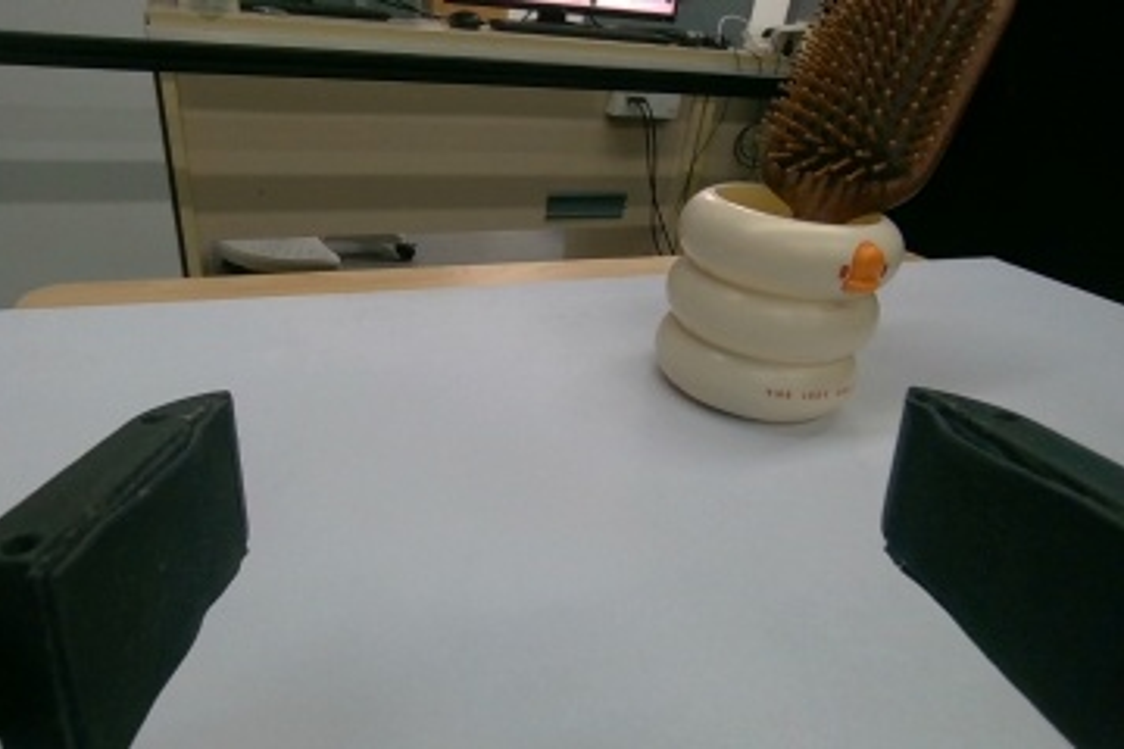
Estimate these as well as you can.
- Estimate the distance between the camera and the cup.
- 30.6 cm.
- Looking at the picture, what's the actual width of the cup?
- 9.6 cm.
